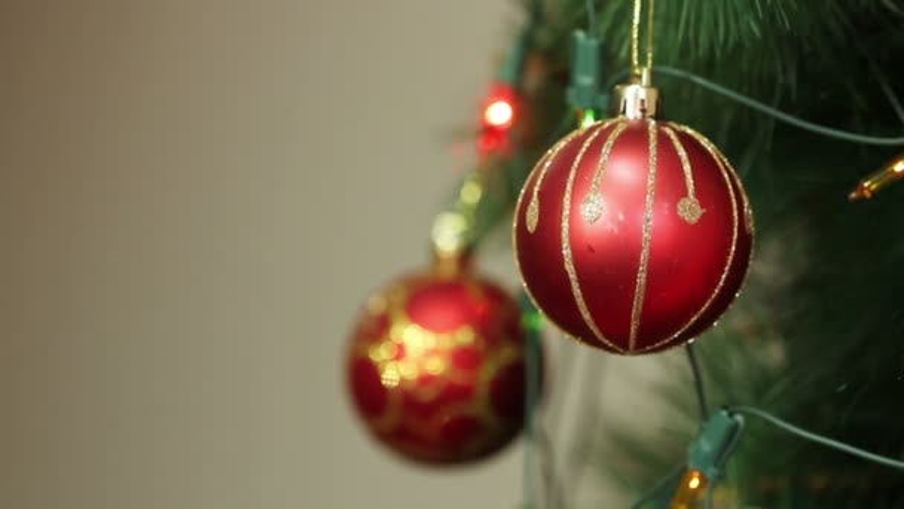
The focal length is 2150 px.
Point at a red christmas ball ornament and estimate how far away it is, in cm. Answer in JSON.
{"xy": [632, 229], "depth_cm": 53.6}
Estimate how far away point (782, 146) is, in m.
0.697
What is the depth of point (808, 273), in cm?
72.4
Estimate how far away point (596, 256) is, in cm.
53.9
